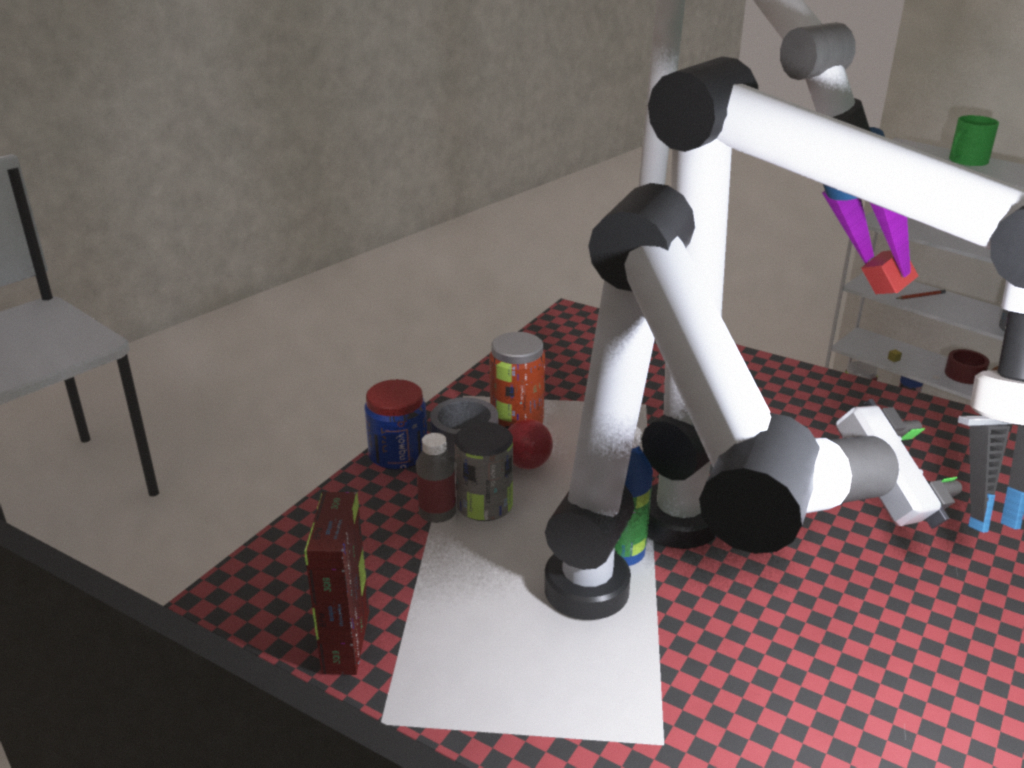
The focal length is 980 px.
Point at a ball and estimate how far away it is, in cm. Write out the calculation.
Location: (530, 444)
Edges: (528, 419), (535, 467)
Span in pixels = sqrt((535 - 528)**2 + (467 - 419)**2) = 49 px
Physical span ~ 6.6 cm
Depth = focal length * physical span / span in pixels = 980 * 6.6 / 49 = 132.0 cm
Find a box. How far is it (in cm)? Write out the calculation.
Location: (338, 582)
Edges: (327, 492), (346, 674)
Span in pixels = sqrt((346 - 327)**2 + (674 - 492)**2) = 183 px
Physical span ~ 19.4 cm
Depth = focal length * physical span / span in pixels = 980 * 19.4 / 183 = 103.9 cm
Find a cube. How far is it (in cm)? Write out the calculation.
Location: (886, 274)
Edges: (876, 256), (901, 289)
Span in pixels = sqrt((901 - 876)**2 + (289 - 256)**2) = 41 px
Physical span ~ 5.1 cm
Depth = focal length * physical span / span in pixels = 980 * 5.1 / 41 = 121.9 cm
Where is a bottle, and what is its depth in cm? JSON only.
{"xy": [436, 480], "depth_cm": 122.3}
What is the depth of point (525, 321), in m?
3.515
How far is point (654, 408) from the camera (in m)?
1.493
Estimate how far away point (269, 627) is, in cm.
109.9
